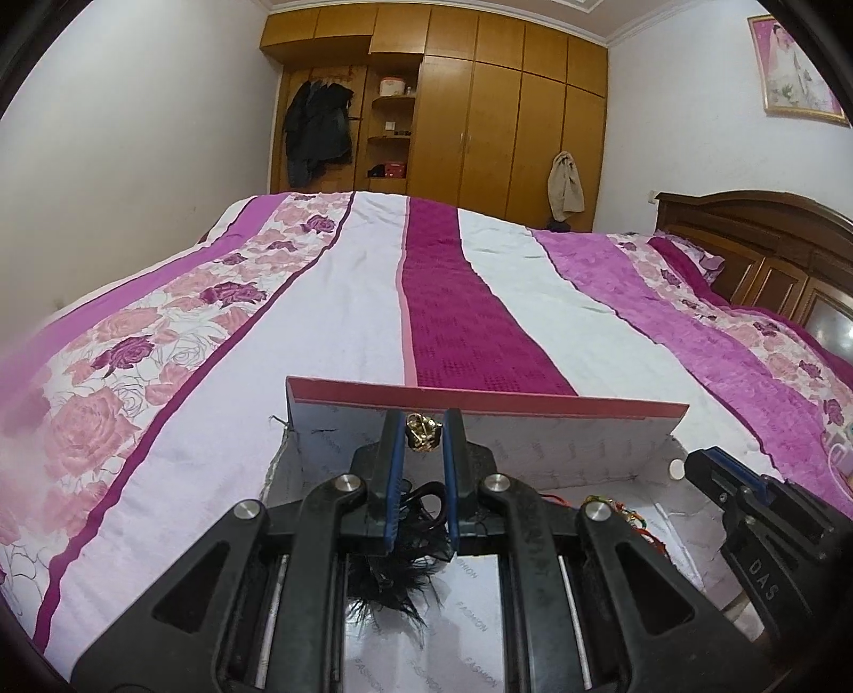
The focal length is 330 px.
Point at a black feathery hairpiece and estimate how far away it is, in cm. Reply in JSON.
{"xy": [397, 581], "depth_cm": 12.9}
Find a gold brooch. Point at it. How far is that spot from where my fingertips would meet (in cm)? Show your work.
Where the fingertips would meet: at (420, 425), depth ≈ 13.1 cm
Gold brooch: at (424, 433), depth ≈ 12.2 cm
Ahead = object depth - fingertip depth = 12.2 - 13.1 = -0.9 cm
Right of the fingertips ≈ 0.2 cm
Down from the fingertips ≈ 0.1 cm
Total distance = sqrt(ahead^2 + right^2 + down^2) = sqrt((-0.9)^2 + 0.2^2 + 0.1^2) = 0.9 cm
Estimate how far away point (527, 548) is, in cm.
5.6
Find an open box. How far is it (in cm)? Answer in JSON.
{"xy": [587, 448], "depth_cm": 19.0}
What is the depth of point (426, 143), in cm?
210.5
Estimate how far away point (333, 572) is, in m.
0.050
